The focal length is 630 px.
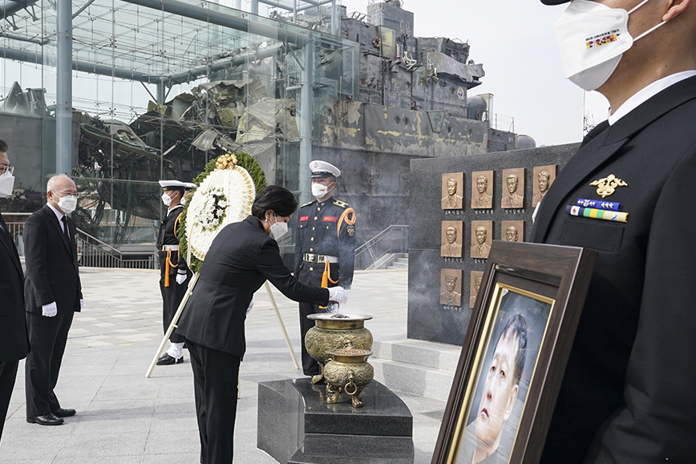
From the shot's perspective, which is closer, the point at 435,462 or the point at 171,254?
the point at 435,462

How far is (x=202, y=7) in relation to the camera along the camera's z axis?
2404 centimetres

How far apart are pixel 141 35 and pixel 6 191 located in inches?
830

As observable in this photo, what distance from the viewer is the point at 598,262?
1.09m

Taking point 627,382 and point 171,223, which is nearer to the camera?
point 627,382

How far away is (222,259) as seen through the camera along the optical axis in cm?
407

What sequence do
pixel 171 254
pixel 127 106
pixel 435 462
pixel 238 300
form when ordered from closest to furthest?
pixel 435 462 < pixel 238 300 < pixel 171 254 < pixel 127 106

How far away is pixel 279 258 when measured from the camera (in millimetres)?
4107

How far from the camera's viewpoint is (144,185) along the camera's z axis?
74.8ft

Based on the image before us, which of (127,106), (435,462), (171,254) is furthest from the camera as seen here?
(127,106)

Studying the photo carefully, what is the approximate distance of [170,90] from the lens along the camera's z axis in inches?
944

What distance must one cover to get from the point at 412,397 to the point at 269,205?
3048 millimetres

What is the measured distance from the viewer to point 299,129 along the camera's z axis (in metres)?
27.4

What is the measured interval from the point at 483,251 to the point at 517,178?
795 millimetres

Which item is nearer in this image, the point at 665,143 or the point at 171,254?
the point at 665,143

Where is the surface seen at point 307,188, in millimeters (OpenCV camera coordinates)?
(-1740, -1838, 26659)

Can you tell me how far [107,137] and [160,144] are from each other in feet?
7.05

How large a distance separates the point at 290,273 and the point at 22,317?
167cm

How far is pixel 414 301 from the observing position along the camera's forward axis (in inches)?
283

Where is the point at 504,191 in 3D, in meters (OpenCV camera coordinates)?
(1.56, -0.40, 6.35)

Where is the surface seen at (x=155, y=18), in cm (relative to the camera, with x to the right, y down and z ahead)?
(-715, -789, 2305)

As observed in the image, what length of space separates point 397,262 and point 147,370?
61.7 feet

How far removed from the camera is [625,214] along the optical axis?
1.09 meters
